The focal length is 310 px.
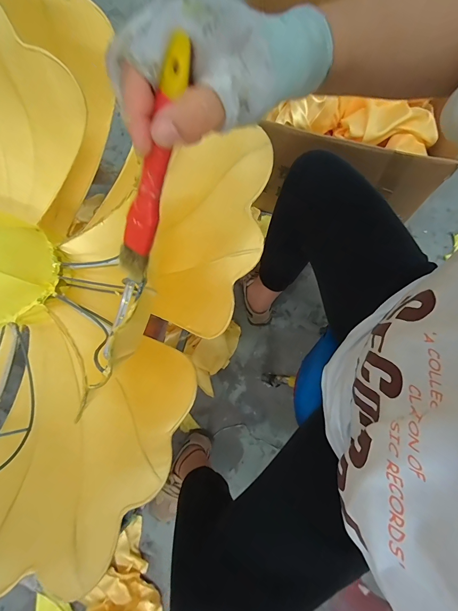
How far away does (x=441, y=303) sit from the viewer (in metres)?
0.228

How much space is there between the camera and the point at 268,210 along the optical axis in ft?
3.342

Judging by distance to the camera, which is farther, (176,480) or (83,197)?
(176,480)

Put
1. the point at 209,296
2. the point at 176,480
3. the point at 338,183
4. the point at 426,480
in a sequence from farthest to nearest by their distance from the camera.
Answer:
the point at 176,480 → the point at 338,183 → the point at 209,296 → the point at 426,480

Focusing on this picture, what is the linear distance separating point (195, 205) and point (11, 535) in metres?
0.493

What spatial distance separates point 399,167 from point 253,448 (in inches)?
32.31

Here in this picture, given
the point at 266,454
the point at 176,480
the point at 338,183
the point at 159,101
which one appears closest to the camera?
the point at 159,101

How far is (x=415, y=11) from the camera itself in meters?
0.200

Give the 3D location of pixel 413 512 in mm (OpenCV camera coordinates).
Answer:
(125, 140, 210)

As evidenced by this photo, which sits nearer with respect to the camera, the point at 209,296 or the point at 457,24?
the point at 457,24

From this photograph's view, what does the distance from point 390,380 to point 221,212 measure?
0.310 meters

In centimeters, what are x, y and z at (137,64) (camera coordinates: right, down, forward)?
(-4.6, -12.2, 15.6)

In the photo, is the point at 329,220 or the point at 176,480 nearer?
the point at 329,220

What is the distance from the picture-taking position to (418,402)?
0.742 ft

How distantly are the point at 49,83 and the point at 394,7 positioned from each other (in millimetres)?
384

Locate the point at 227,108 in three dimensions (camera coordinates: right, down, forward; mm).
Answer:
(-1, -106, 166)

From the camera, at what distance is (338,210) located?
591 mm

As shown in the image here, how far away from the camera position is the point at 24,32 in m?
0.466

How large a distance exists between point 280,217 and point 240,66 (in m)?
0.479

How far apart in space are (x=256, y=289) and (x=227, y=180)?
18.15 inches

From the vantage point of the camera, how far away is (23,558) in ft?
1.170

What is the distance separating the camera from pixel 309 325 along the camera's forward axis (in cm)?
92.7

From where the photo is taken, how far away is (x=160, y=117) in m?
0.165
